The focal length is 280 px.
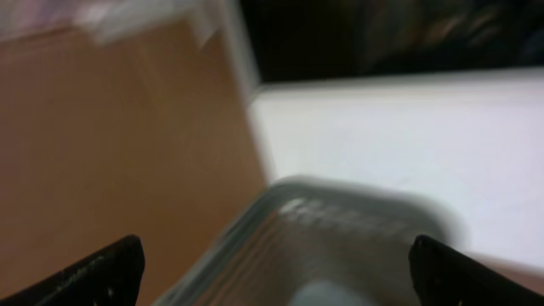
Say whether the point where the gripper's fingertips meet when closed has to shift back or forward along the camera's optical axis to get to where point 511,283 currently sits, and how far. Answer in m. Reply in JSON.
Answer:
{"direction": "back", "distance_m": 0.033}

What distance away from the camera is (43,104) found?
0.369m

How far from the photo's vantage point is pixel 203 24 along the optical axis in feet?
1.875

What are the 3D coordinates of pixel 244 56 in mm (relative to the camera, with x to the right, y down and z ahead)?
(-70, -228, 650)

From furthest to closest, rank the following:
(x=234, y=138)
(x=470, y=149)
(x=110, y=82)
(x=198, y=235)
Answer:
1. (x=234, y=138)
2. (x=198, y=235)
3. (x=470, y=149)
4. (x=110, y=82)

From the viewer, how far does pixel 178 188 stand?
549 millimetres

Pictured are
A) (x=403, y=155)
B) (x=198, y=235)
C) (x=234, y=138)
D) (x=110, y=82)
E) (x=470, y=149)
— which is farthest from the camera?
(x=234, y=138)

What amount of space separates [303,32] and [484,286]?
582 mm

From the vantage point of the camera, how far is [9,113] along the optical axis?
0.342 meters

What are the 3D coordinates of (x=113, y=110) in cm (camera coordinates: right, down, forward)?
(-25.8, -6.8, 44.1)

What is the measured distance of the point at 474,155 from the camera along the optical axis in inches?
18.82

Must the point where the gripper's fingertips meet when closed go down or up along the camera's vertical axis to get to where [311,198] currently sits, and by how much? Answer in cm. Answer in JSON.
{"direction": "down", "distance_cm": 4.5}

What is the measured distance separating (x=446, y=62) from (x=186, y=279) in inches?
21.36

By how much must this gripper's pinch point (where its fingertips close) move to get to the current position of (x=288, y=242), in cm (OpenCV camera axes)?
(2.9, 14.2, 44.7)

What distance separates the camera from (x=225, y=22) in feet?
2.013

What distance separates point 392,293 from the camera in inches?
18.58

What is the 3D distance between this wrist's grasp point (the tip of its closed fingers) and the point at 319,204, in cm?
39.2

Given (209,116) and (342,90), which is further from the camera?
(209,116)

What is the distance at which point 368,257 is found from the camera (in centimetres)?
46.8

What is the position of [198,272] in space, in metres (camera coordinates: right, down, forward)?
(-0.105, 0.165, 0.381)

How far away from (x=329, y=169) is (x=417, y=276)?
593 millimetres

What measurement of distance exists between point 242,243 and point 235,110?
33.6 centimetres

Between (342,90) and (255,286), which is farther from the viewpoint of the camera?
(342,90)

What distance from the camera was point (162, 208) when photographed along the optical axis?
0.523 meters

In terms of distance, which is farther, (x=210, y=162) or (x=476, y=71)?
(x=210, y=162)

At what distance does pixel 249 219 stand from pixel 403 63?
397 millimetres

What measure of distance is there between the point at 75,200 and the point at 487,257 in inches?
29.89
